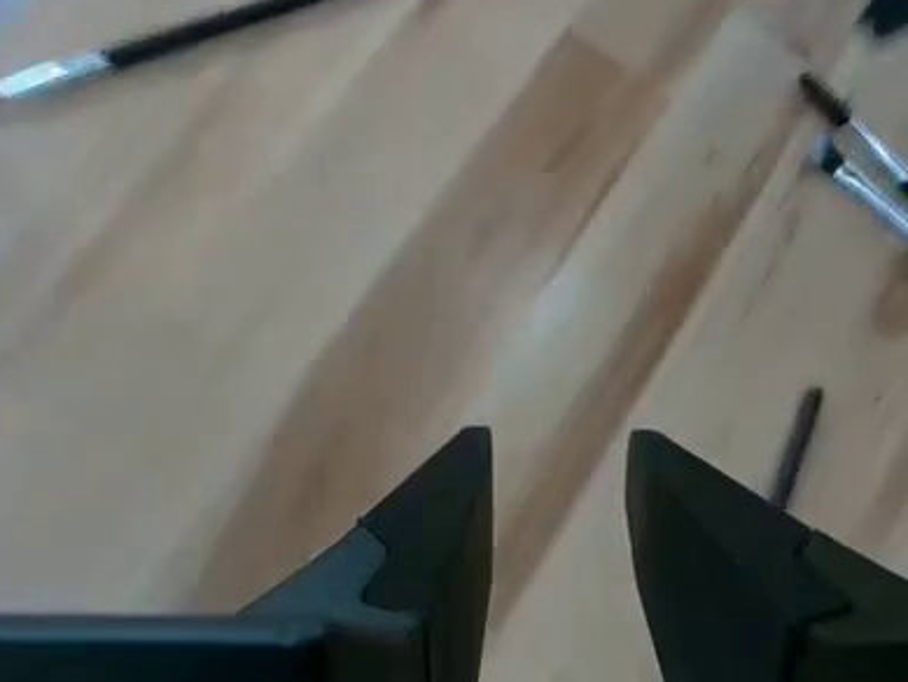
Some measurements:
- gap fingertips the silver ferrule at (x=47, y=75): 20 cm
